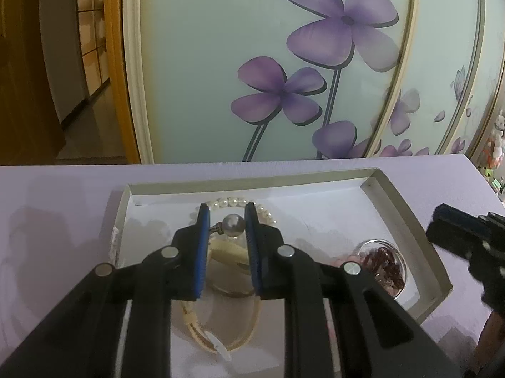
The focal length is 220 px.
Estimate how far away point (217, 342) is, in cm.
9.7
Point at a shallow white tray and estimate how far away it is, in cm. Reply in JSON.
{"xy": [324, 213], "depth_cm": 21.1}
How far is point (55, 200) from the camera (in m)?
0.192
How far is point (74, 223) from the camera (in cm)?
17.5
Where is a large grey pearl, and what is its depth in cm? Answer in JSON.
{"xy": [233, 224], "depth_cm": 11.6}
